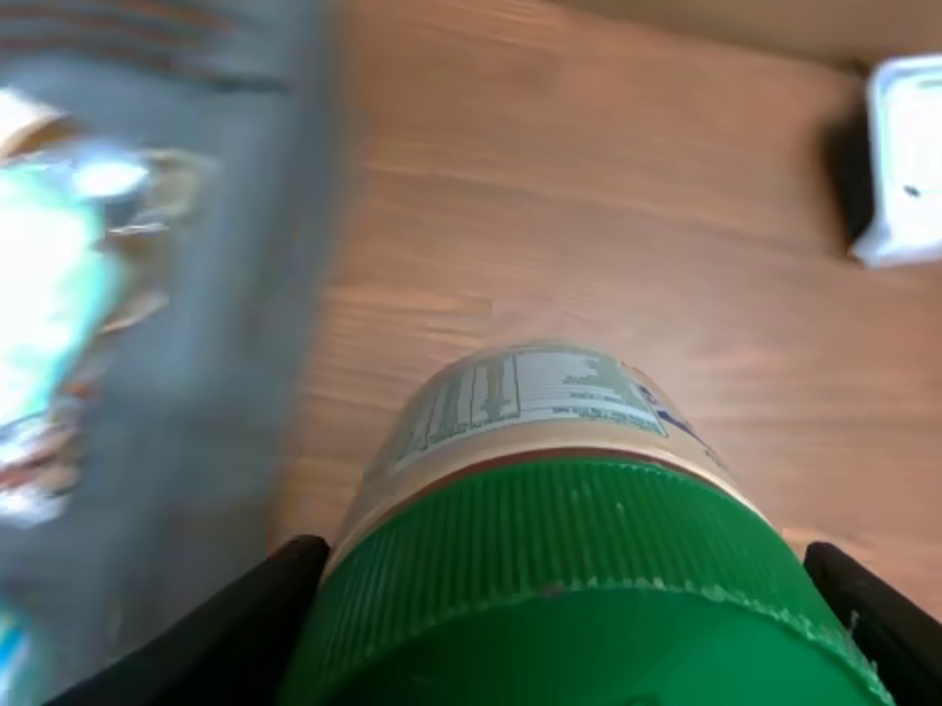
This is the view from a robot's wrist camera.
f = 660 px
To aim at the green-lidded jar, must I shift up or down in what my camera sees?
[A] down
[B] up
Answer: [B] up
